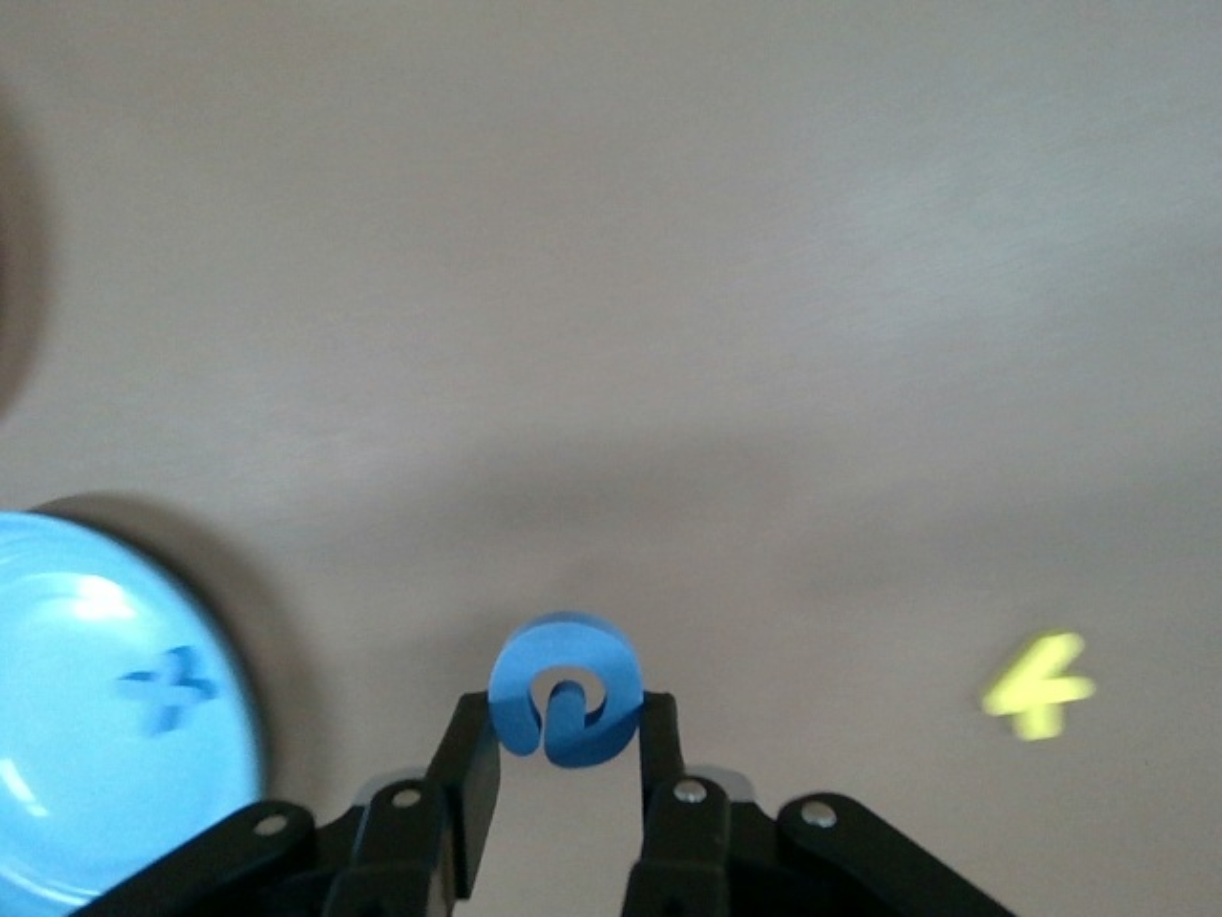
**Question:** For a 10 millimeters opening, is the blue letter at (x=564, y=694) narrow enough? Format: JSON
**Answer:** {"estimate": false}

